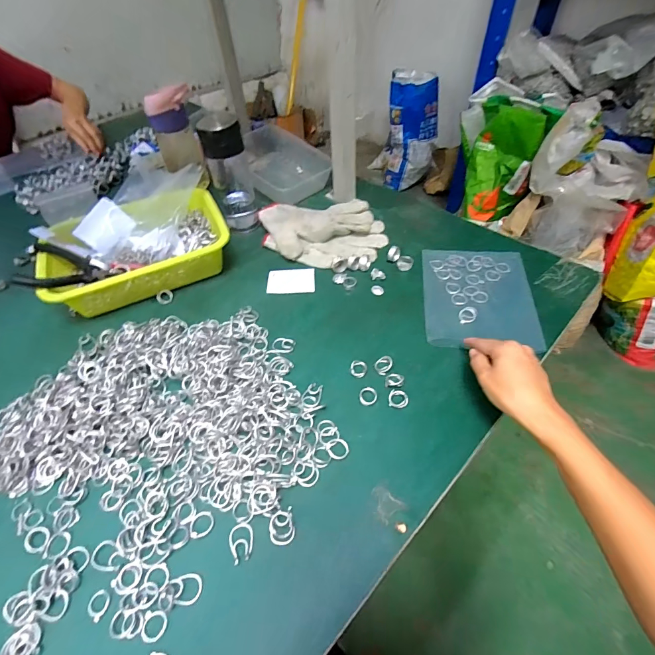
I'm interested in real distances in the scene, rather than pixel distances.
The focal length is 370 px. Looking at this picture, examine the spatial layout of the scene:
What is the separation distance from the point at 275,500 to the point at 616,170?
1474 mm

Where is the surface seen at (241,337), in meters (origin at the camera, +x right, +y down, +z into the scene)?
(-0.118, 0.013, 0.515)

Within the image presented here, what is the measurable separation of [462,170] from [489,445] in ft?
3.690

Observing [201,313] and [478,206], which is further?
[478,206]

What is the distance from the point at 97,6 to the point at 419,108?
146.4cm

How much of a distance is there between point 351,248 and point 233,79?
0.473 m

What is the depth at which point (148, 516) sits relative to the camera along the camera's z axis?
37.2 cm

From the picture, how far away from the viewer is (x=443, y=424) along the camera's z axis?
40.7 centimetres

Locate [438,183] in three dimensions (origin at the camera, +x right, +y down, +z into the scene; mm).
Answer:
(577, -746, 1939)

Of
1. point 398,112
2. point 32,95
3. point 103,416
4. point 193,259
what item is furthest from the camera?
point 398,112

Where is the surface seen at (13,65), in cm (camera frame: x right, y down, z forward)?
(-76.2, -63.6, 90.6)

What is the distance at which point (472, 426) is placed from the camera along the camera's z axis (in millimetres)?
400

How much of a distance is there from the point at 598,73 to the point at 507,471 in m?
1.322

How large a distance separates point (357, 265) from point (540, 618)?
36.82 inches

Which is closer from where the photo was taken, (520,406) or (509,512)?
(520,406)

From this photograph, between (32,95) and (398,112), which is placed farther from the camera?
(398,112)

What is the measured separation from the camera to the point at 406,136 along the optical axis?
1.913m

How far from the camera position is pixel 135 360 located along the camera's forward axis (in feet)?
1.570

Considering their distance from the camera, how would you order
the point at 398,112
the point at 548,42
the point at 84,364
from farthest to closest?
the point at 398,112 → the point at 548,42 → the point at 84,364

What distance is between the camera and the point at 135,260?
0.569 meters

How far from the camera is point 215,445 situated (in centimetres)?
40.2

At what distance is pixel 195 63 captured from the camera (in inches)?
73.04

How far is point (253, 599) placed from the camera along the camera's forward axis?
0.327 m
